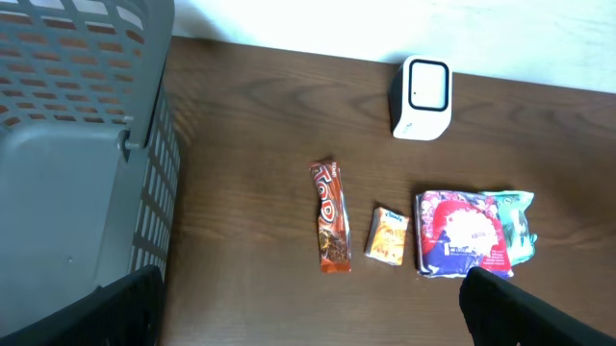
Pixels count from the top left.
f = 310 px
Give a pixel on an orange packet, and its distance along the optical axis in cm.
(387, 235), 45.6 cm
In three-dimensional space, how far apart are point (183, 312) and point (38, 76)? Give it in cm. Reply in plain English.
About 32.6 cm.
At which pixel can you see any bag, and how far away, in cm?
(461, 234), 44.6 cm
